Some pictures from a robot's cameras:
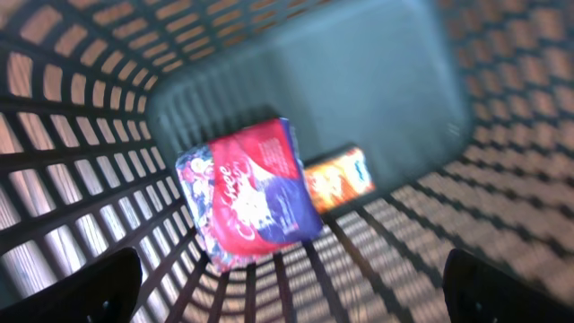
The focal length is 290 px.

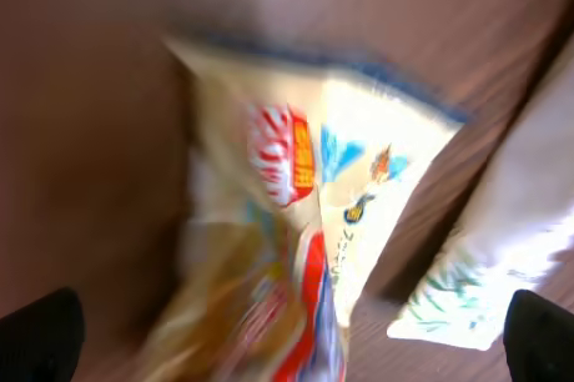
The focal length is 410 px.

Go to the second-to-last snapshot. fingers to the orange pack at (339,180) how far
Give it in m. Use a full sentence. The gap from the gripper tips to the orange pack at (339,180) is around 0.245 m.
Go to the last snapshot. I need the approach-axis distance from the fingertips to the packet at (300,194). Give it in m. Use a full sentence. Ignoring sideways offset, the packet at (300,194) is ahead of the fingertips along the gripper's axis by 0.058 m.
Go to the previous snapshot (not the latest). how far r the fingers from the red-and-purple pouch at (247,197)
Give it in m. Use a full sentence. The red-and-purple pouch at (247,197) lies roughly 0.195 m from the fingertips.
